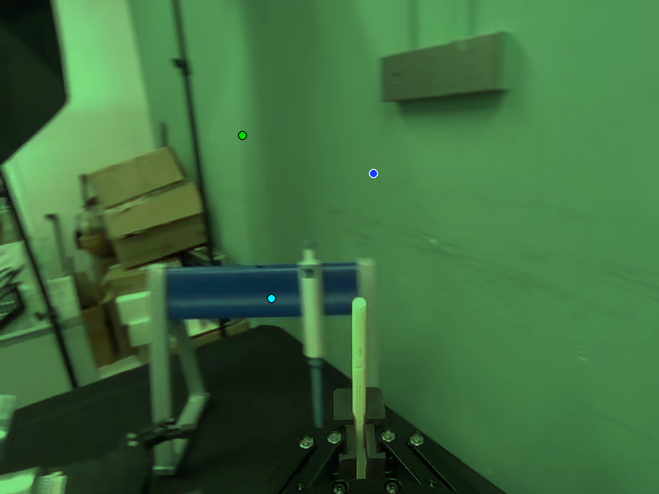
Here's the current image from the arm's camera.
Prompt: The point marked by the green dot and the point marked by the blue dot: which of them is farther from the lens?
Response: The point marked by the green dot.

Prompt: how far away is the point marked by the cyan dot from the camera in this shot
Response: I'd say 0.535 m.

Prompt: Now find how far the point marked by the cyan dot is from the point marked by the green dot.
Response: ~1.114 m

